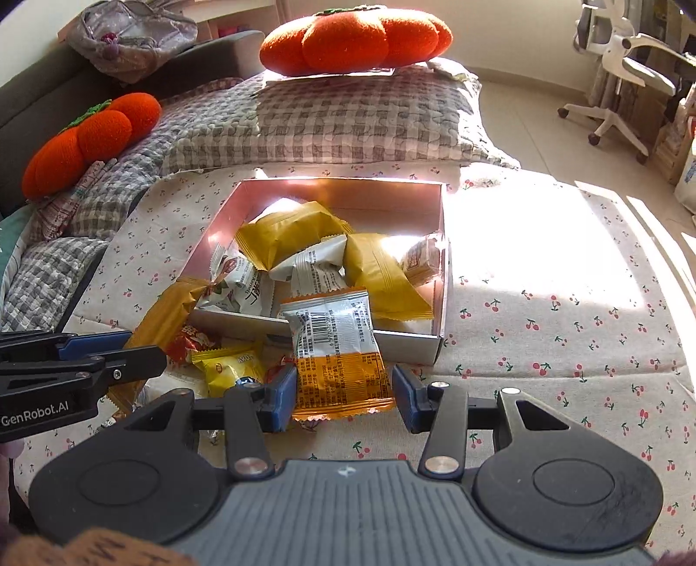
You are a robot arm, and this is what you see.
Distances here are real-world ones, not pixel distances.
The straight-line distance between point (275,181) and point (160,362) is 0.280 metres.
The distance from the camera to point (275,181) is 0.376 metres.
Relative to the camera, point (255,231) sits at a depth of 0.303 metres.
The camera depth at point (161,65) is 0.644 metres.
